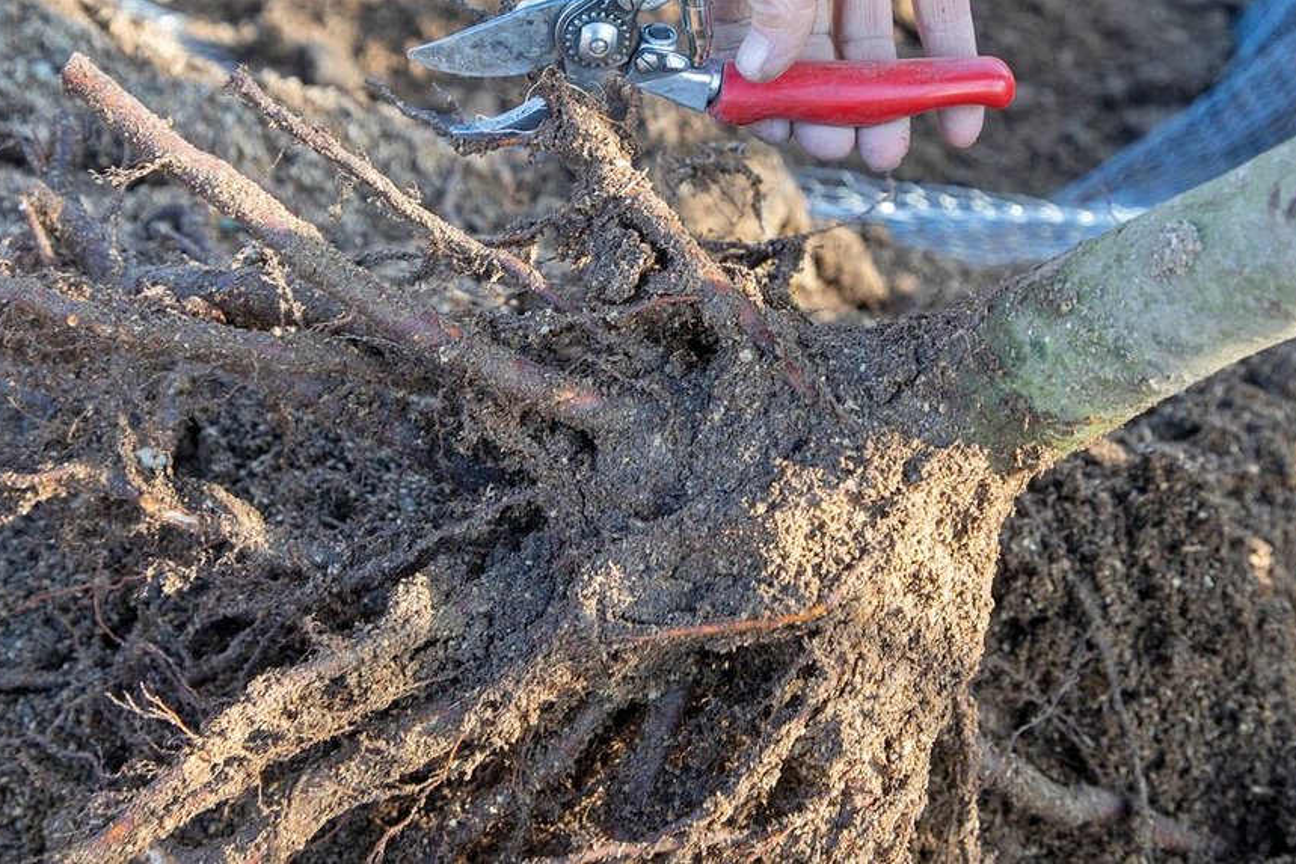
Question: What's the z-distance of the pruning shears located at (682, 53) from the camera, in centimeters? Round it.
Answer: I'd estimate 67 cm.

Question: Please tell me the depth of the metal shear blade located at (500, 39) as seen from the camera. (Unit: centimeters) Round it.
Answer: Looks like 66 cm.

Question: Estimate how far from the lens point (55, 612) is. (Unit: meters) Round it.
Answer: Roughly 0.66 m from the viewpoint.

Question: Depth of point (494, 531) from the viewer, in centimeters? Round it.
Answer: Depth: 62 cm.

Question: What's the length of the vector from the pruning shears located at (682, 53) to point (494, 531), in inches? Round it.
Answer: Looks like 7 in.

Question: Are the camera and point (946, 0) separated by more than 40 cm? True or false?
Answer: True

